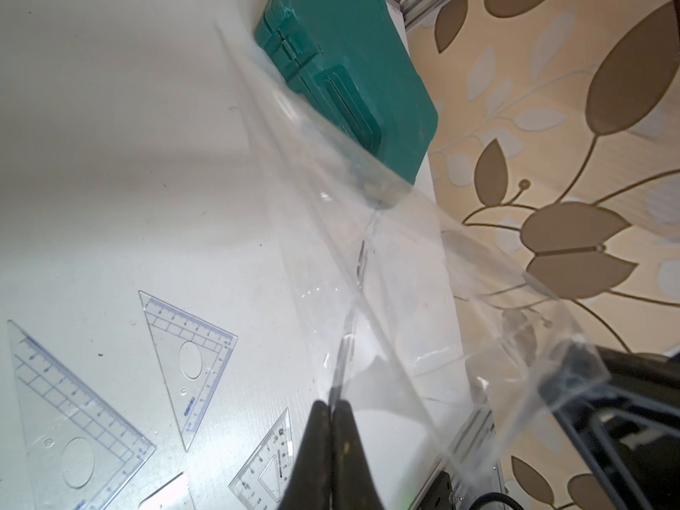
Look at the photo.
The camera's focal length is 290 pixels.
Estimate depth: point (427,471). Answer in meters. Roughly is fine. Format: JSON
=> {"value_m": 0.42}
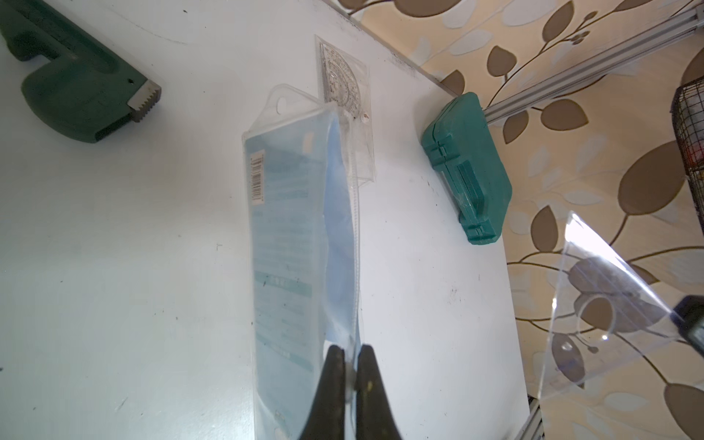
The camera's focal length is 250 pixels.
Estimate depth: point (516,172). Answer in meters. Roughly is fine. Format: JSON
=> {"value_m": 0.68}
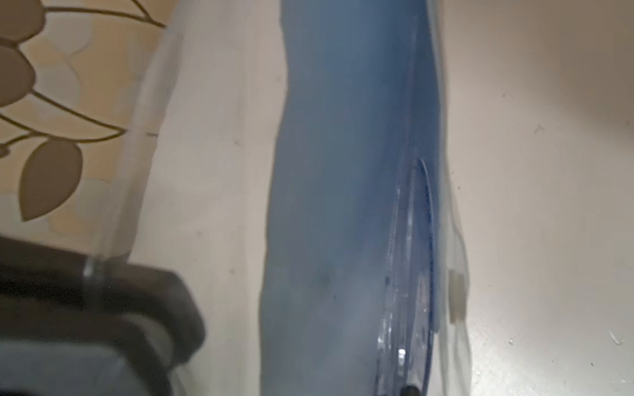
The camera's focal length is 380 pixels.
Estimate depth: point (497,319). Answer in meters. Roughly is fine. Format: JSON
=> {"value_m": 0.20}
